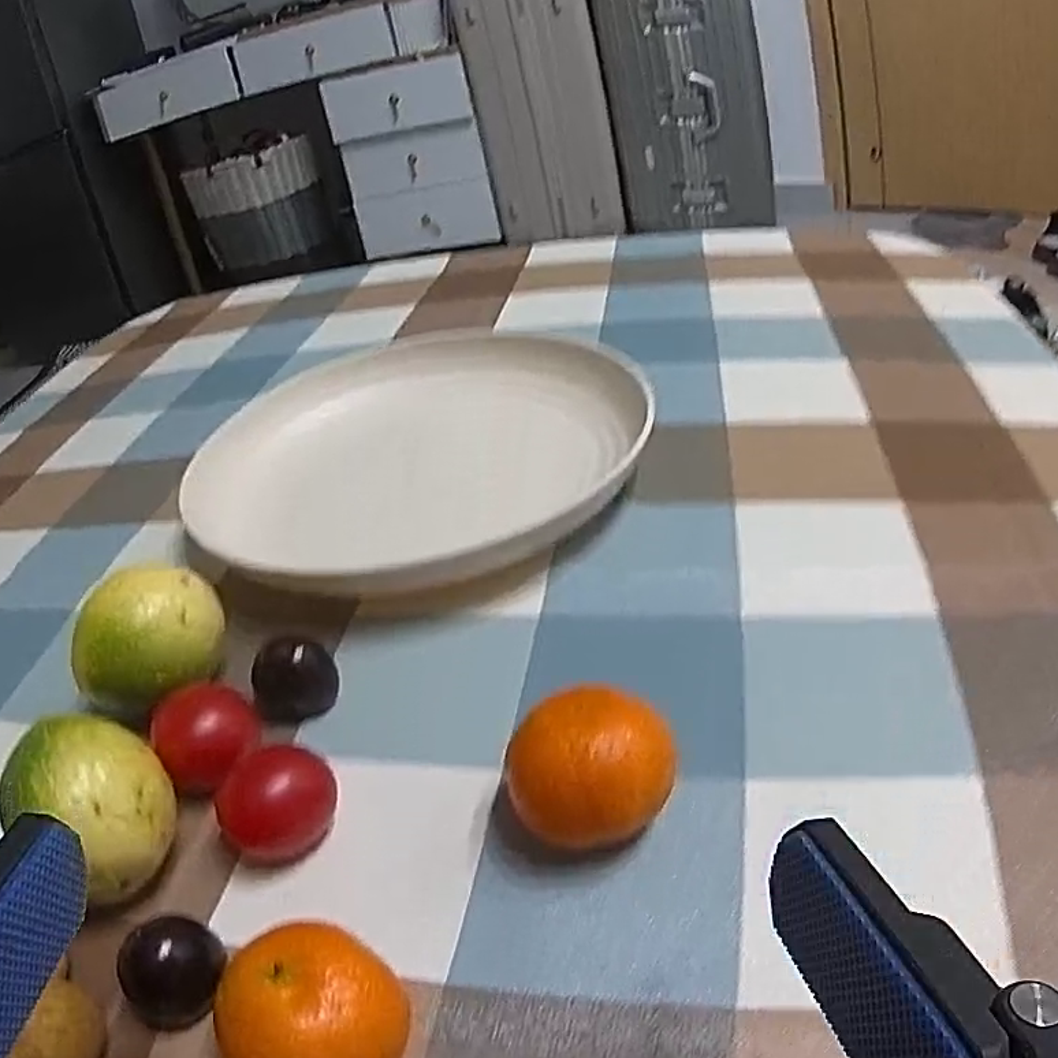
- If the camera pans left, will the larger orange located at 306,1013 drift toward the middle of the frame?
= yes
- If you pan a magnifier downward starting at the photo's top edge, which of the red tomato located at 276,797 or the larger orange located at 306,1013 does it pass over first?
= the red tomato
- Would a gripper starting at the left edge of the image have more or less risk of hitting the red tomato located at 276,797 than one at the right edge?
= more
- Would turning the camera left reduce the error in centring the red tomato located at 276,797?
= yes
